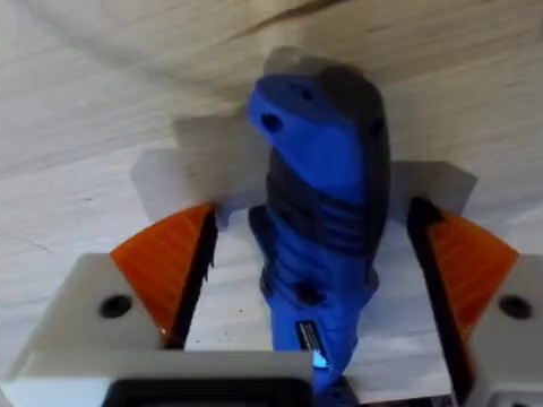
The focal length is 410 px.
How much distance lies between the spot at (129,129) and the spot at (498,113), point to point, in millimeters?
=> Approximately 146 millimeters.
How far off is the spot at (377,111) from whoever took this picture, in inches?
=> It's 6.0 inches away.
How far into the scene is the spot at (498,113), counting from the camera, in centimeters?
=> 15.5 centimeters.
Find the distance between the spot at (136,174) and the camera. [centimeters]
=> Around 18.7 centimeters.
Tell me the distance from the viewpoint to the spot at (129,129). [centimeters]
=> Around 16.9 centimeters.
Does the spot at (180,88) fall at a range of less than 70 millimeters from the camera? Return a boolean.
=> false
